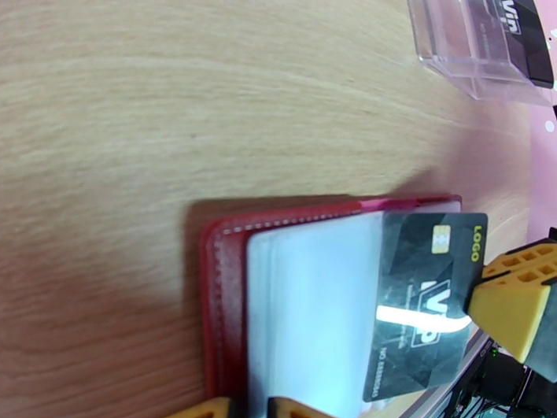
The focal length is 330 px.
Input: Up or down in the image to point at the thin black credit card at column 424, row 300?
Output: up
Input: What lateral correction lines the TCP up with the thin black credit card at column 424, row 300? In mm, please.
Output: 71 right
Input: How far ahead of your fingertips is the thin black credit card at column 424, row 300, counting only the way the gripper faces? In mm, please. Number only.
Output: 37
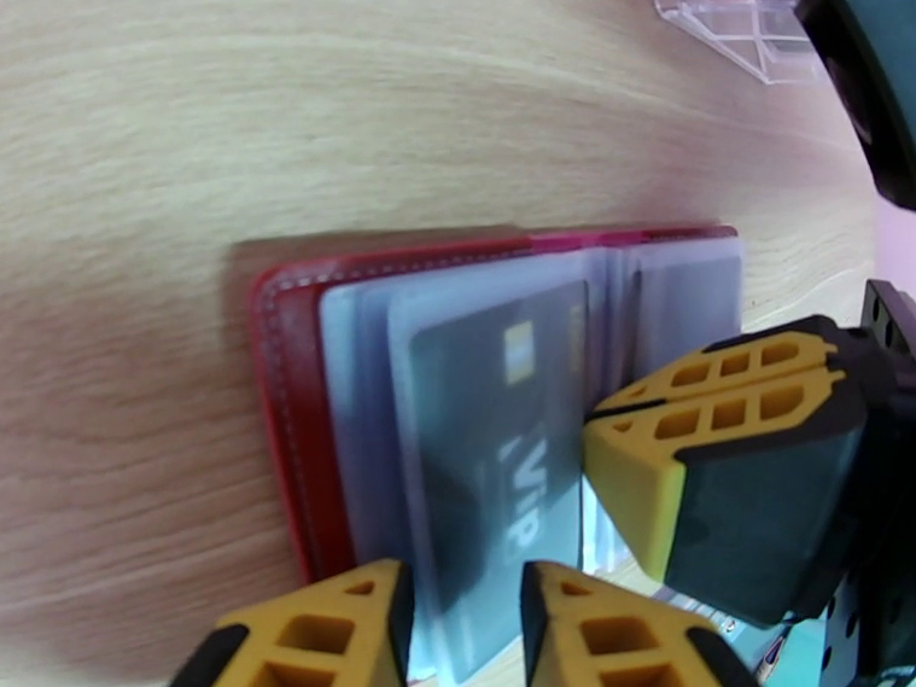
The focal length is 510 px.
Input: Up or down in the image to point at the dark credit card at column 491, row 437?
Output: up
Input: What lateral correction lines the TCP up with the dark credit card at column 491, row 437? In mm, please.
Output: 5 right
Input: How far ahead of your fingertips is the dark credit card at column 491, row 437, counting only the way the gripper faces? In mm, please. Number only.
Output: 21
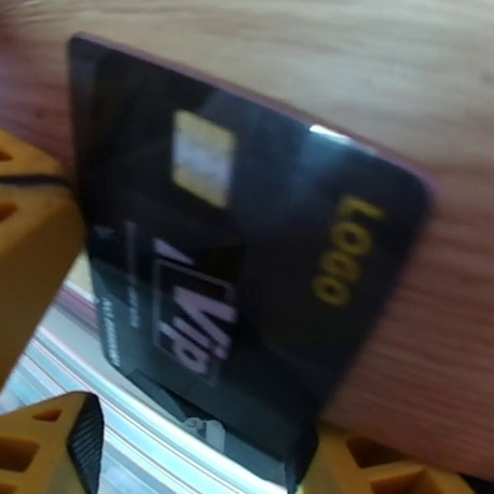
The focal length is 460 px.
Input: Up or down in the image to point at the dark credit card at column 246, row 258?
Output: up
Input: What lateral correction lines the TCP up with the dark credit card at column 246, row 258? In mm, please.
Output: 5 right
